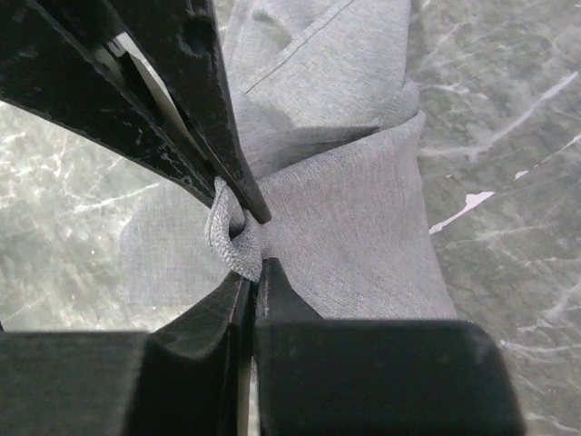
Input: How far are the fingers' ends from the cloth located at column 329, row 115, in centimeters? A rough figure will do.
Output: 21 cm.
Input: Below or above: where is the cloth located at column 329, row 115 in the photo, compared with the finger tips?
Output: Above.
